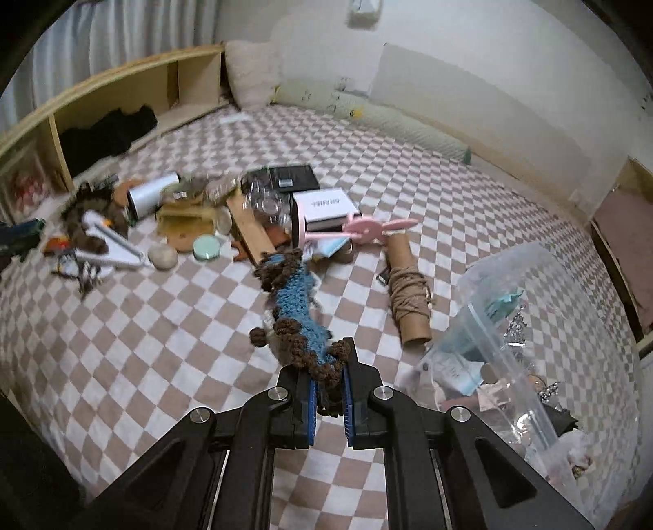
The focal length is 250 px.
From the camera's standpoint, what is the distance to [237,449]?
2.08 inches

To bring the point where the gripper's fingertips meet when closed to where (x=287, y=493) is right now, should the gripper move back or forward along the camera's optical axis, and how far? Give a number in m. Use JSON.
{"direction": "forward", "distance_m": 0.081}

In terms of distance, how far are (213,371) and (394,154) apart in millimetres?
849

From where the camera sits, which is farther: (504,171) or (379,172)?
(504,171)

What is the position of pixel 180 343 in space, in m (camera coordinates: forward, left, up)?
(0.303, 0.209, -0.089)

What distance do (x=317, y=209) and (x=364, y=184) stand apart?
0.767 ft

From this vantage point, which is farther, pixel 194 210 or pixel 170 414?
pixel 194 210

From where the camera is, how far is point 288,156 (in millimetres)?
658

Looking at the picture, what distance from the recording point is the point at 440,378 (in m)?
0.245

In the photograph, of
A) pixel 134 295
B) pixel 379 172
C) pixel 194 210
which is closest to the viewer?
pixel 134 295

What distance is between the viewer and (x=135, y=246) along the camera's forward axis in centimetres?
38.0

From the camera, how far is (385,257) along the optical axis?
1.554ft

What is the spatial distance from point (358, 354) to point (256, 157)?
1.932 ft

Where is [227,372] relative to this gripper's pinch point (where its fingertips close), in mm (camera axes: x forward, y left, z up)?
(165, 133, -82)

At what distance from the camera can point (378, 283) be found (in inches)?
16.96

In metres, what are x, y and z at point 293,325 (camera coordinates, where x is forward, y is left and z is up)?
(0.107, 0.015, -0.019)

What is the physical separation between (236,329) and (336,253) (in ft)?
0.693

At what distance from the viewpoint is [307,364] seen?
0.092m

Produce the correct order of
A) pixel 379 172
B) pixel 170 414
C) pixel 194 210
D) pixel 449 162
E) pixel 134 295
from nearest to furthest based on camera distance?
pixel 170 414 → pixel 134 295 → pixel 194 210 → pixel 379 172 → pixel 449 162

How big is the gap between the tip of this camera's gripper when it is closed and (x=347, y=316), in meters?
0.250

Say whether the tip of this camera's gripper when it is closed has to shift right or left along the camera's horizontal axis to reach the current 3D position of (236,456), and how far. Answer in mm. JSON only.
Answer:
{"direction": "left", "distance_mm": 25}

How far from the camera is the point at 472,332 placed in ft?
0.546

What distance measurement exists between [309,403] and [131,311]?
0.384 metres

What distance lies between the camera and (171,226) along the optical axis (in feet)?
1.392

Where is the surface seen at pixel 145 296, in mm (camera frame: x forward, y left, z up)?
(333, 300, -25)

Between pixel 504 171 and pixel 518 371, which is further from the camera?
pixel 504 171

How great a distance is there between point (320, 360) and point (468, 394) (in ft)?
0.811
